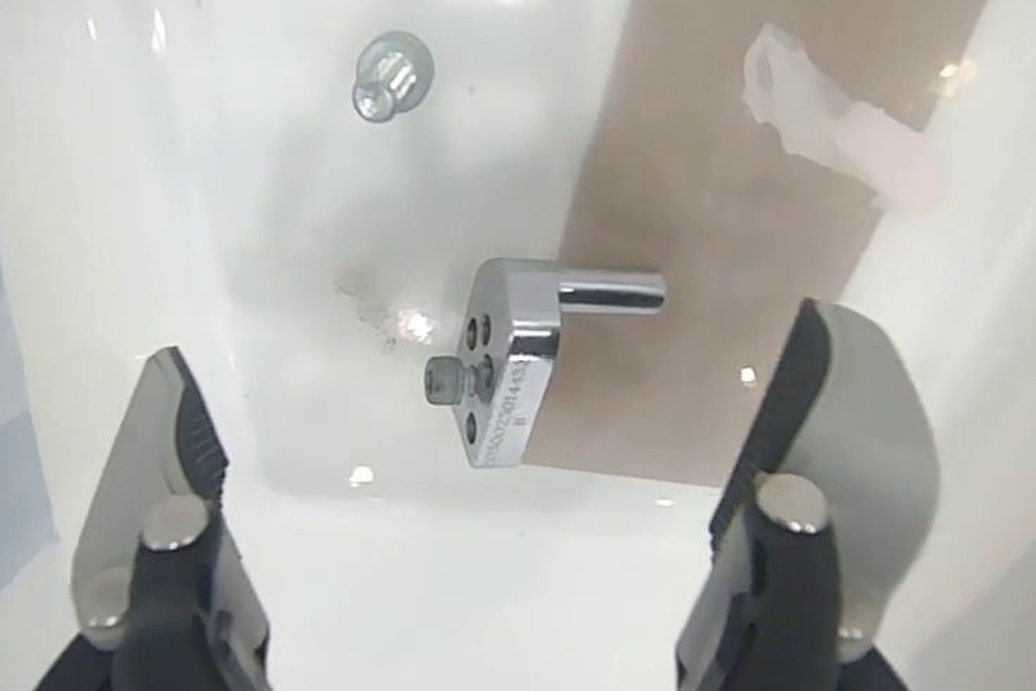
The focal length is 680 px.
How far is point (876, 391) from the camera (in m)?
0.091
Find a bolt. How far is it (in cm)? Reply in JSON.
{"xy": [390, 80], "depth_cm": 11.7}
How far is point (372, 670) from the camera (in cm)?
24.2
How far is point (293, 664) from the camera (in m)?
0.241
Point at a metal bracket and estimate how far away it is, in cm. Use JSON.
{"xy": [524, 317], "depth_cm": 12.6}
